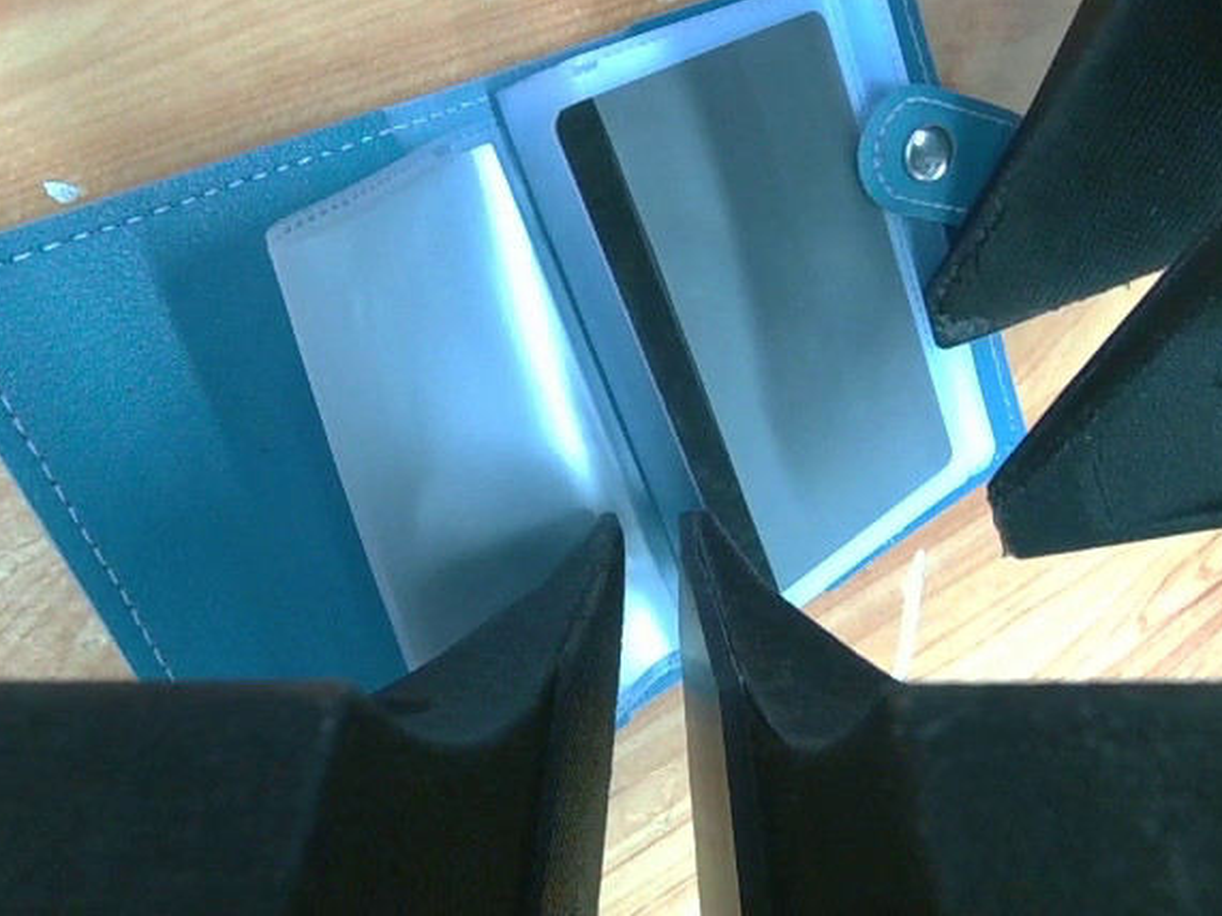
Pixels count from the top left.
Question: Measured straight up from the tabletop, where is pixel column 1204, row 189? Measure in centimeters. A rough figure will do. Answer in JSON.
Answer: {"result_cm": 4}

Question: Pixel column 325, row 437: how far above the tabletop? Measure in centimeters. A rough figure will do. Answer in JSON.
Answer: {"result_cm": 0}

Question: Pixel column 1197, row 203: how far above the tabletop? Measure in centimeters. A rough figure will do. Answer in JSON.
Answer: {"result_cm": 4}

